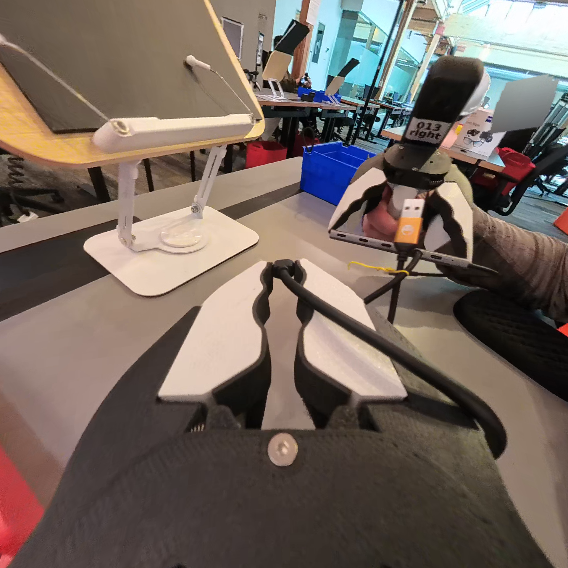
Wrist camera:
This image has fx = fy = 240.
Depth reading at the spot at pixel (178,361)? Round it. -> 3 inches
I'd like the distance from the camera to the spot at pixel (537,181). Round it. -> 181 inches
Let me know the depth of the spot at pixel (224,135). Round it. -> 12 inches
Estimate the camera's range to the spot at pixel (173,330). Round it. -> 3 inches
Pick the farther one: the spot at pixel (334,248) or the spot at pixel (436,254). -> The spot at pixel (334,248)
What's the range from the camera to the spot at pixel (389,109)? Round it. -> 193 inches
